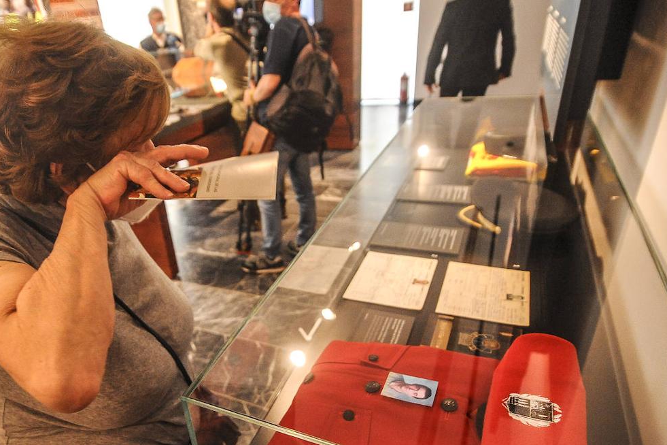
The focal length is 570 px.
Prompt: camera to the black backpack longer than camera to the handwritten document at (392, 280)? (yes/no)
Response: Yes.

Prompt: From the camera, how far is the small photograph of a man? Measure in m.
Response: 0.90 m.

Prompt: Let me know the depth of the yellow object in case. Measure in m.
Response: 1.67 m.

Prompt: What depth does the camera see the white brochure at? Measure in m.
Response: 0.84 m.

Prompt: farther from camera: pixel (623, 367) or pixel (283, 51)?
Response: Pixel (283, 51).

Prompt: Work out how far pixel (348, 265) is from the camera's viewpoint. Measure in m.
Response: 1.32 m.

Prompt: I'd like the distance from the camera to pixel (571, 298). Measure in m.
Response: 1.12 m.

